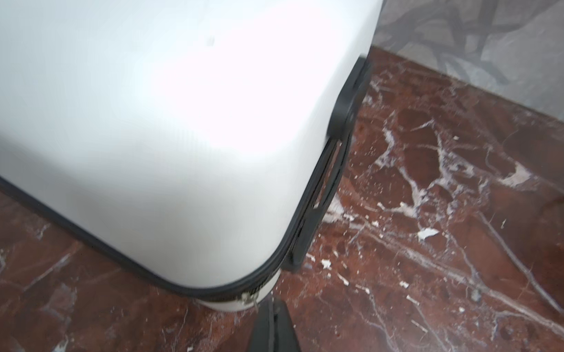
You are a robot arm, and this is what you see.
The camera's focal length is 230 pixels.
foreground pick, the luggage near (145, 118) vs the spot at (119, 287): the luggage near (145, 118)
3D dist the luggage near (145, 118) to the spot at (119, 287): 22.8 centimeters
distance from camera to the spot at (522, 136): 41.7 centimeters
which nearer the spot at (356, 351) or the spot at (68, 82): the spot at (68, 82)
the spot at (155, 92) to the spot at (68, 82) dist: 2.9 centimeters
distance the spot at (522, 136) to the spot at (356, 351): 45.8 centimeters
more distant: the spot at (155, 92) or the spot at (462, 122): the spot at (462, 122)
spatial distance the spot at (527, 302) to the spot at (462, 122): 28.7 centimeters
